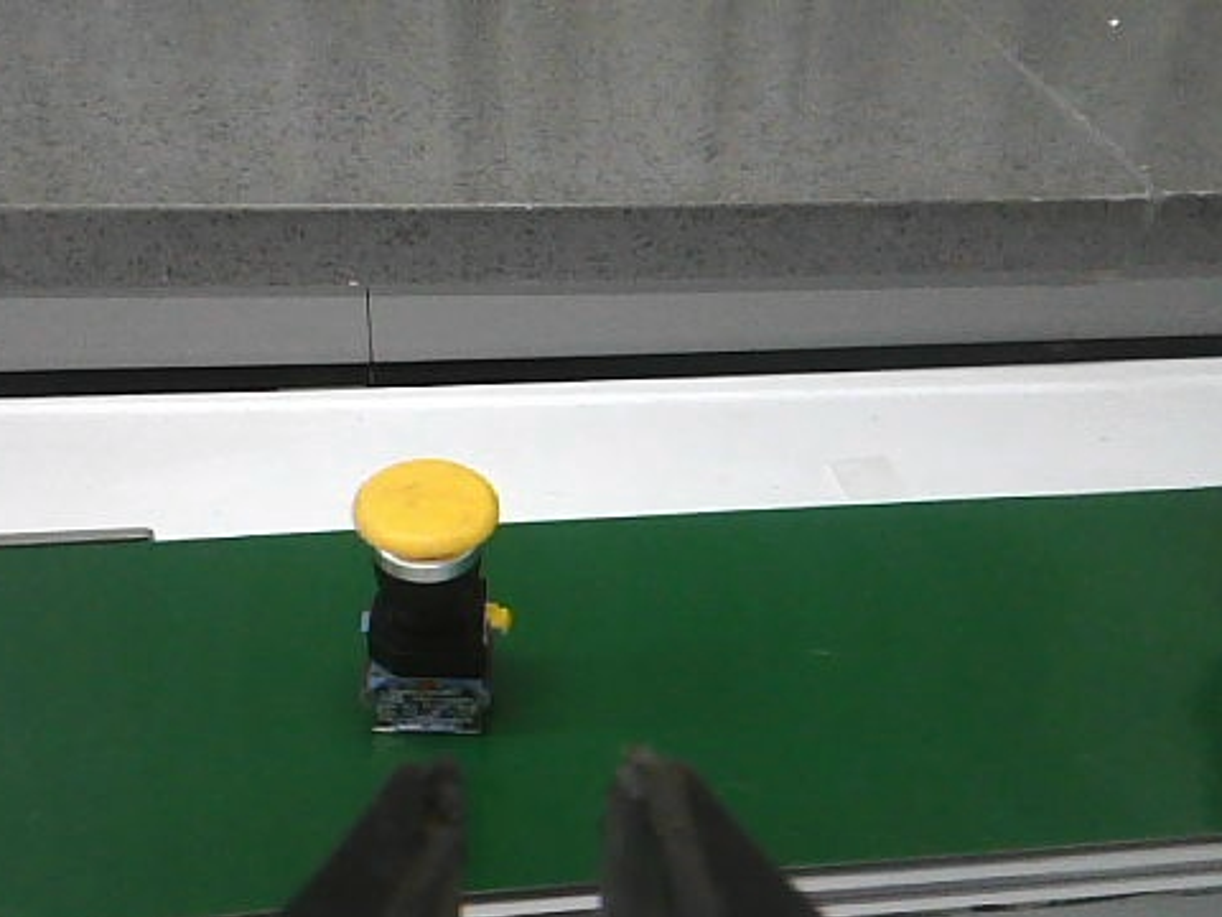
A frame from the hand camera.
**Planning a pinch grasp: is the yellow button at pixel (423, 508) narrower than the 3 inches finger gap?**
Yes.

**I'd like the distance from the camera to the yellow button at pixel (423, 508). Use inches. No need to be exact.**
Approximately 13 inches.

